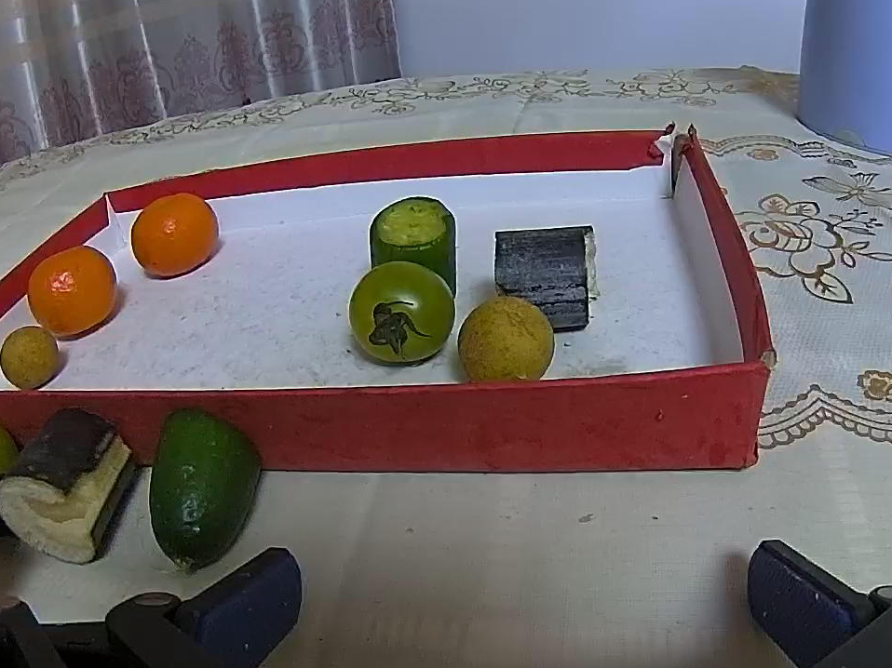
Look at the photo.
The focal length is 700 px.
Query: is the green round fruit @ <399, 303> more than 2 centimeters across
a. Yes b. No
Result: a
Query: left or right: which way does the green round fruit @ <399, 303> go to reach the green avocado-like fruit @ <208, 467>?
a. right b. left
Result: b
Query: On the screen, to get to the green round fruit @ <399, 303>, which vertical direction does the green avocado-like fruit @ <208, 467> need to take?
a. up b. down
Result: a
